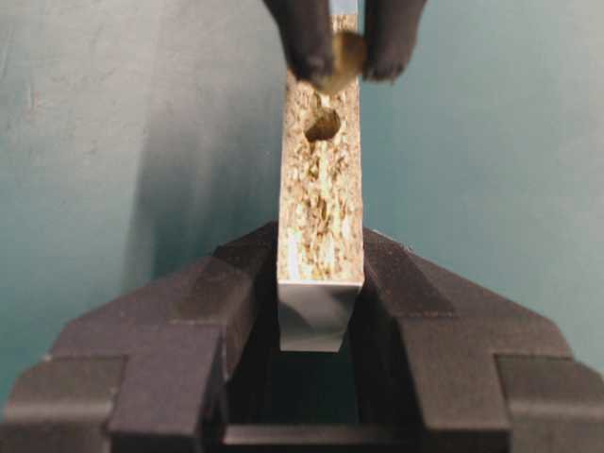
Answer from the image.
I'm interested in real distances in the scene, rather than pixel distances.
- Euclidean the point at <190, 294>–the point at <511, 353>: 0.047 m
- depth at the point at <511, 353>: 0.073 m
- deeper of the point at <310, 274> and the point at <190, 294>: the point at <310, 274>
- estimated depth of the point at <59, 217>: 0.153 m
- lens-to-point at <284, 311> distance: 0.135 m
